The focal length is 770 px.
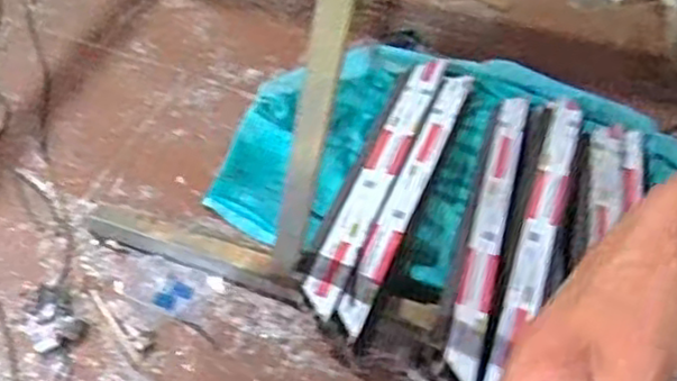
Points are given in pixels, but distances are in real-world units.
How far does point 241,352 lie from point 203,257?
6.64 inches

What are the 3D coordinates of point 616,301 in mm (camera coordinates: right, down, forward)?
(118, 48, 369)

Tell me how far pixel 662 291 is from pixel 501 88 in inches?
49.72

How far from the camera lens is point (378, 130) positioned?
142.2 centimetres

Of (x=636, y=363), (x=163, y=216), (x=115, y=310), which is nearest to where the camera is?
(x=636, y=363)

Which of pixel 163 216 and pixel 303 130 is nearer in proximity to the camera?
pixel 303 130

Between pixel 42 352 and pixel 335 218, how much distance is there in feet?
1.59

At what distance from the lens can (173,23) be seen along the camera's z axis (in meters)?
1.66

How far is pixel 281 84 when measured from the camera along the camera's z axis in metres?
1.52

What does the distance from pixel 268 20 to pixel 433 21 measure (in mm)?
382

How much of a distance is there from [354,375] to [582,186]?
0.51 metres

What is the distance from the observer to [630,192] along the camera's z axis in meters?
1.38

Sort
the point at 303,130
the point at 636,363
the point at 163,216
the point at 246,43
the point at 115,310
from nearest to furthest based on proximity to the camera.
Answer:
1. the point at 636,363
2. the point at 303,130
3. the point at 115,310
4. the point at 163,216
5. the point at 246,43

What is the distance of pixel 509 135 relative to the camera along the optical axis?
4.735 ft

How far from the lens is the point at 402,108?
4.853 feet

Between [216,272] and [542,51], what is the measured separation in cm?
95.4

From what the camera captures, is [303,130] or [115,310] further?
[115,310]

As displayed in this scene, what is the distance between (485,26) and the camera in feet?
5.98

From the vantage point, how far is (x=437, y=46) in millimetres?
1730

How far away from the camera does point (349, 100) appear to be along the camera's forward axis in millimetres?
1493

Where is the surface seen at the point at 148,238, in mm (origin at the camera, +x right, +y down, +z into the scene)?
(-303, 77, 1198)

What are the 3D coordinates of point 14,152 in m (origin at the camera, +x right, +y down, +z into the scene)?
(-0.586, -0.070, 1.312)

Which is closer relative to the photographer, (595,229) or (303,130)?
(303,130)
